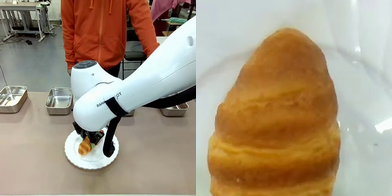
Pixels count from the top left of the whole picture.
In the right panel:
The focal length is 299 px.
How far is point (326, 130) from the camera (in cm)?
11.2
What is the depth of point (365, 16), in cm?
11.7
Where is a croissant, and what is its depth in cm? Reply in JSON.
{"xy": [273, 158], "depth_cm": 10.9}
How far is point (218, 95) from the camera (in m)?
0.138
